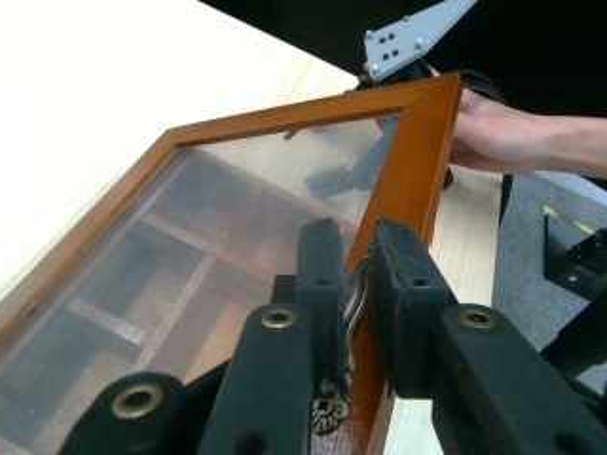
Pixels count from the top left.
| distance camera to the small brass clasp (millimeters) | 84 |
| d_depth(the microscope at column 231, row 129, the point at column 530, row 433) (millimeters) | no microscope in view |
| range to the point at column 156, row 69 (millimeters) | 410 |
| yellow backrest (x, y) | yellow backrest not visible |
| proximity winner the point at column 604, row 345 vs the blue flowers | not in the image |
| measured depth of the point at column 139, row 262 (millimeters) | 232 |
